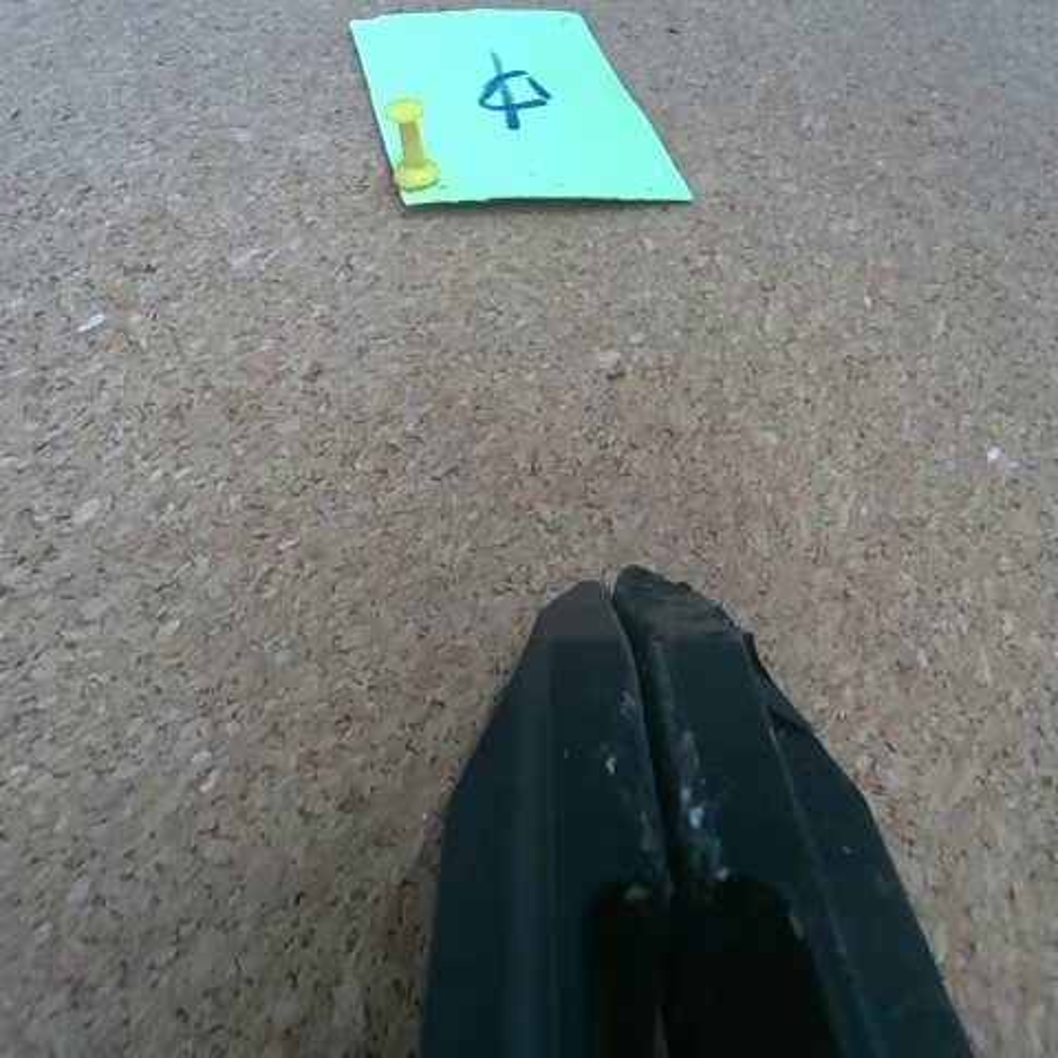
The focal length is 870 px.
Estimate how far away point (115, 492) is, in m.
0.111
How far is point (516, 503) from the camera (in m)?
0.114
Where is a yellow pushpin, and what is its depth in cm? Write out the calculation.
Pixel: (413, 148)
Edges: (407, 101), (419, 190)
Apparent size = sqrt((419 - 407)^2 + (190 - 101)^2) = 90 px
Actual size: about 1.4 cm
Depth = focal length * actual size / apparent size = 870 * 1.4 / 90 = 13.5 cm
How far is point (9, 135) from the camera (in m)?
0.154
